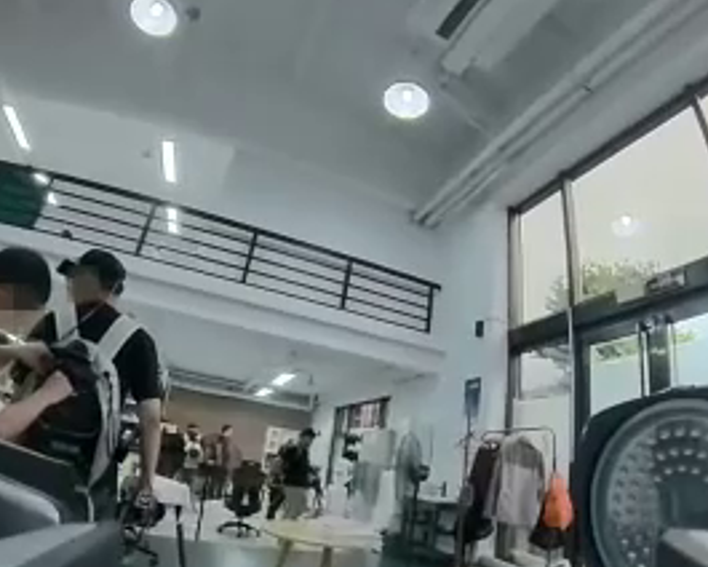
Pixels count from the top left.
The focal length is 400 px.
Compare pixel [356, 338] with pixel [615, 335]: which one is closer to the camera?
Answer: Pixel [615, 335].
What's the z-distance of pixel [474, 274] from the camera? In m, please.
Answer: ~5.02 meters.
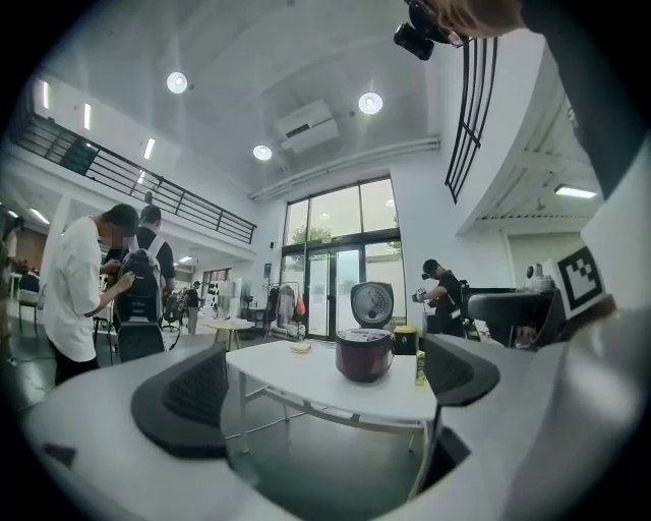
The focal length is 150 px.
Compare pixel [423, 230] with pixel [362, 308]: which one is closer to the camera?
Answer: Pixel [362, 308].
What's the z-distance of pixel [385, 133] from the camera? In m, please.
Answer: ~3.37 meters.
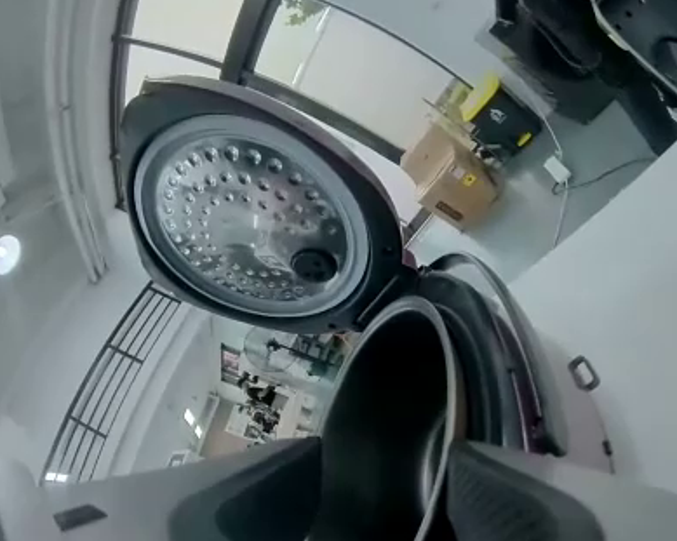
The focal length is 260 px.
Compare pixel [319, 207] with pixel [341, 435]: which one is closer to the camera?
Answer: Pixel [319, 207].
What's the z-distance of pixel [234, 127] from the camera? In m, please.
Answer: ~0.16 meters.
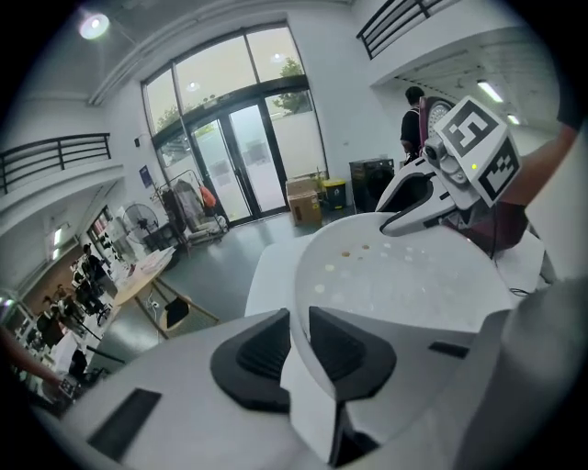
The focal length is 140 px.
What's the z-distance of pixel [188, 129] from the camera? In m, please.
Answer: ~1.95 meters.
